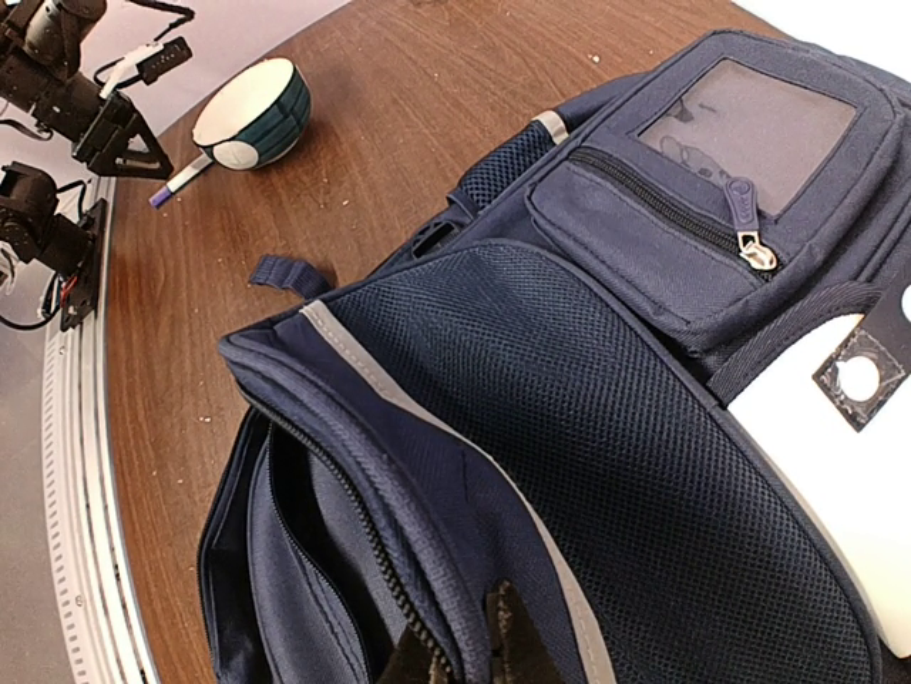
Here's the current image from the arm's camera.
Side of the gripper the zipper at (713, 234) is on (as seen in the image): right
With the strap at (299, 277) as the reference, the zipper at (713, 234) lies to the right in the picture.
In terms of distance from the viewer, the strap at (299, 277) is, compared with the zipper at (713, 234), farther.
